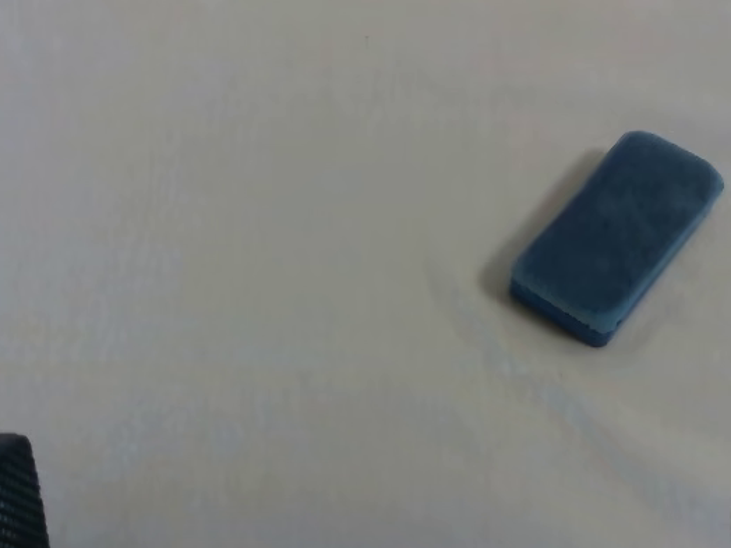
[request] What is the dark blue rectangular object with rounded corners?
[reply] It looks like a whiteboard eraser.
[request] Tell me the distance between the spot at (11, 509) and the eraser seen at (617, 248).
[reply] 326 mm
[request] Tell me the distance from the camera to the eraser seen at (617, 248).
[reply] 391 mm
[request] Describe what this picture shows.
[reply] A dark blue eraser lies on a plain, pale surface, with part of a black ridged object showing at the lower left edge.
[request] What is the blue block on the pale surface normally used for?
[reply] It is normally used for wiping marker off a whiteboard.
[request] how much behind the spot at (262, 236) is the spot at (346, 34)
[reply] 65 mm
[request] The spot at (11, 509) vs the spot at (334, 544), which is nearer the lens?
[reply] the spot at (11, 509)
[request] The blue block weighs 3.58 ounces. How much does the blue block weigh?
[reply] The blue block weighs 3.58 ounces.
